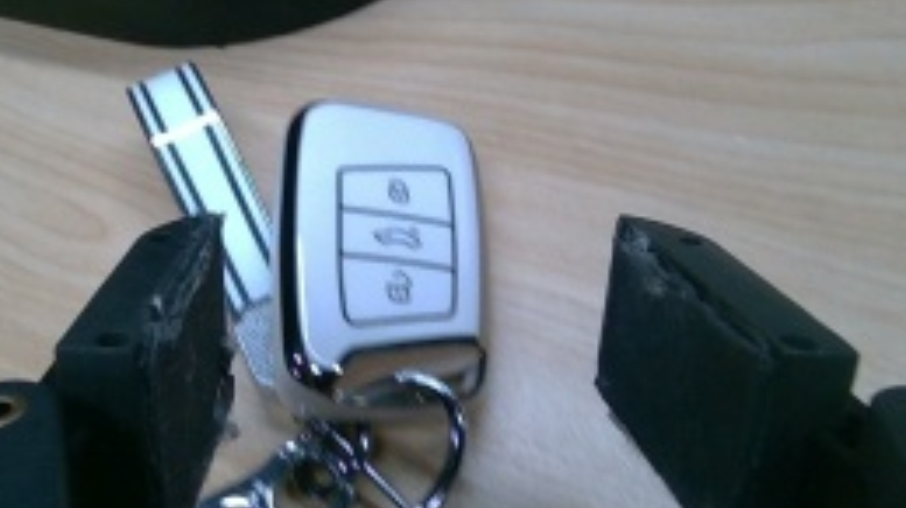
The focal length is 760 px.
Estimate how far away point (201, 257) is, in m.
0.092
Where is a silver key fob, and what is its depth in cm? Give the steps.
Location: (383, 208)
Edge pixels: (278, 261), (480, 261)
Size in pixels = 480 − 278 = 202 px
True size ≈ 3.6 cm
Depth = focal length × true size ÷ size in pixels = 760 × 3.6 ÷ 202 = 13.5 cm
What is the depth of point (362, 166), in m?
0.143
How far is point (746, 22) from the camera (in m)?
0.185
